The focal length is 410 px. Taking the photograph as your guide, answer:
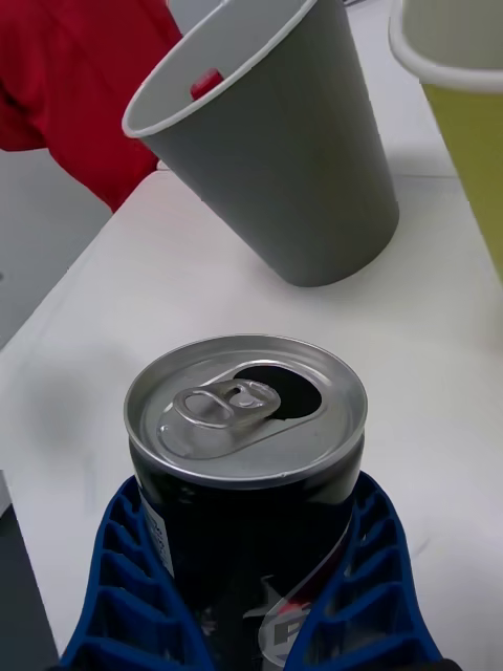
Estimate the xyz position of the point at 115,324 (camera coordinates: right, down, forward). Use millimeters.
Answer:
(-202, -22, 633)

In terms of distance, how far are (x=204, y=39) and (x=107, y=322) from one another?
16.10 inches

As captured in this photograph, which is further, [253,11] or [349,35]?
[253,11]

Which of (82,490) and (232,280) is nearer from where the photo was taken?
(82,490)

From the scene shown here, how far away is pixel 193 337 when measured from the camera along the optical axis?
20.18 inches

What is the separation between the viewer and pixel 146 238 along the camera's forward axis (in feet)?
2.44

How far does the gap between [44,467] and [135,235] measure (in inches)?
17.39

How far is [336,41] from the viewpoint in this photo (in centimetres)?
28.7

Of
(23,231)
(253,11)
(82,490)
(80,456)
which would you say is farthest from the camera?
(23,231)

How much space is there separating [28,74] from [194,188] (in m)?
0.79

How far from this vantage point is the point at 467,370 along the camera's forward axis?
308 mm

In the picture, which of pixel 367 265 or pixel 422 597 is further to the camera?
pixel 367 265

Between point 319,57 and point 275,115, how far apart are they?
0.05 metres

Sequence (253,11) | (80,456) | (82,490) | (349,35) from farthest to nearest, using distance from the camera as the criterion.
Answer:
(80,456) > (82,490) > (253,11) > (349,35)

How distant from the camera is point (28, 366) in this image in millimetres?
712

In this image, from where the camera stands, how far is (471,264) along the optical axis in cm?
35.3

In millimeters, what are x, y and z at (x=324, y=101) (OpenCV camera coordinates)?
(56, -173, 297)

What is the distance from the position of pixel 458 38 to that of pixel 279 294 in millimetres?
290

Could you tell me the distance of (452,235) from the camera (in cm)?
38.1

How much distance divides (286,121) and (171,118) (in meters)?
0.08

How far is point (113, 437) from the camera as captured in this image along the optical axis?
1.590ft

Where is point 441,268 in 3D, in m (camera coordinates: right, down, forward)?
(0.175, -0.063, 0.369)

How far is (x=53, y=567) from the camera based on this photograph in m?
0.43
